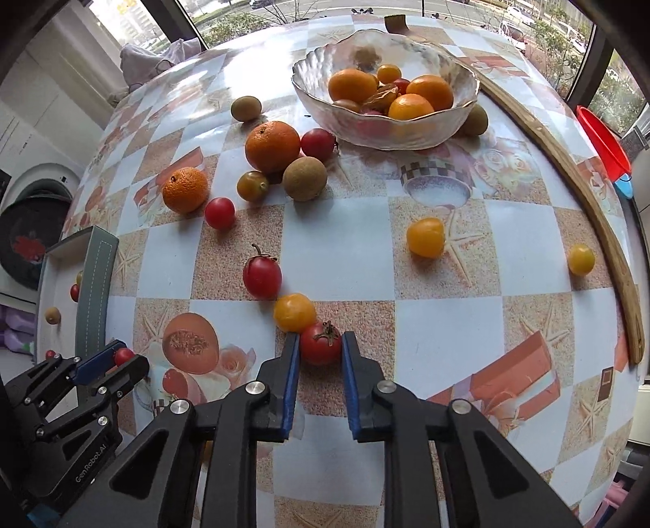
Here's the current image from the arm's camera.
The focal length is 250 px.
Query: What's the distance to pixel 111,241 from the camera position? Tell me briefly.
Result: Its depth is about 18.3 centimeters.
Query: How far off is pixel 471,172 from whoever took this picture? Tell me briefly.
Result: Looks like 13.6 centimeters.
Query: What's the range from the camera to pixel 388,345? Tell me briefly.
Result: That's 12.4 centimeters.
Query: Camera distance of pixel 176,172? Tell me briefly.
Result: Maybe 15.3 centimeters.
